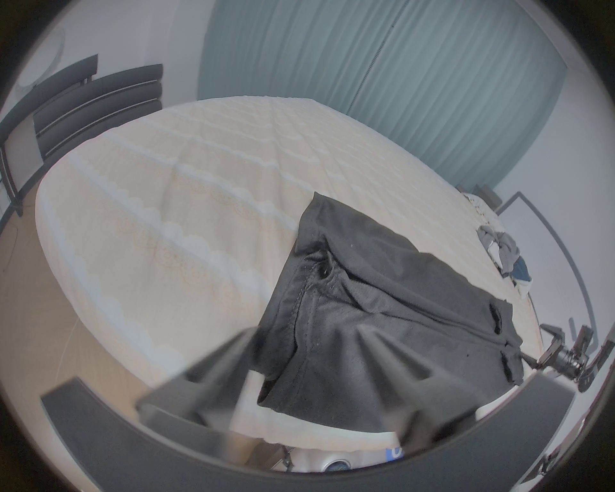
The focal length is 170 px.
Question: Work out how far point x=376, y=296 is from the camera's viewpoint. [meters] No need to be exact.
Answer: Estimated at 0.14 meters.

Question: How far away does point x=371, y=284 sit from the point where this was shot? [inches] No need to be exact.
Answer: Close to 6 inches.

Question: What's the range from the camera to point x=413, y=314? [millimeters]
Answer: I'd estimate 138 millimeters.

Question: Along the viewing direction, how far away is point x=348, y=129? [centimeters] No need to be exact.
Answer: 58 centimeters from the camera.

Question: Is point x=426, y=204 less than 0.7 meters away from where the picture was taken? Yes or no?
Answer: yes

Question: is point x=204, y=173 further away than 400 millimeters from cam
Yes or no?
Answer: no

